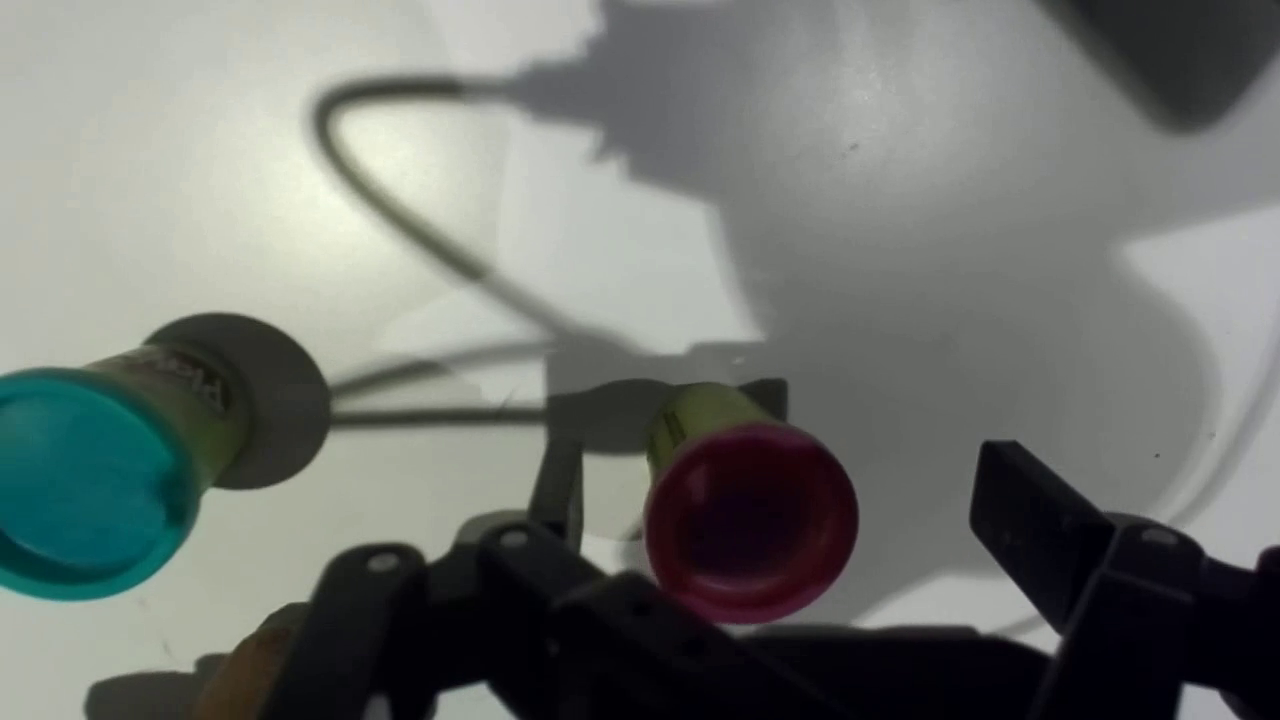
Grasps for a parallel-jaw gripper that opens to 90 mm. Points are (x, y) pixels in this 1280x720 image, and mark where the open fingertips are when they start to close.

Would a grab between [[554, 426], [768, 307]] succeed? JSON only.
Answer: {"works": false, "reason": "slips"}

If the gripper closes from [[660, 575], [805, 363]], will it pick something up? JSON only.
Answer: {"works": true}

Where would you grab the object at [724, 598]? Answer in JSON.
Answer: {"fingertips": [[607, 531], [846, 411]]}

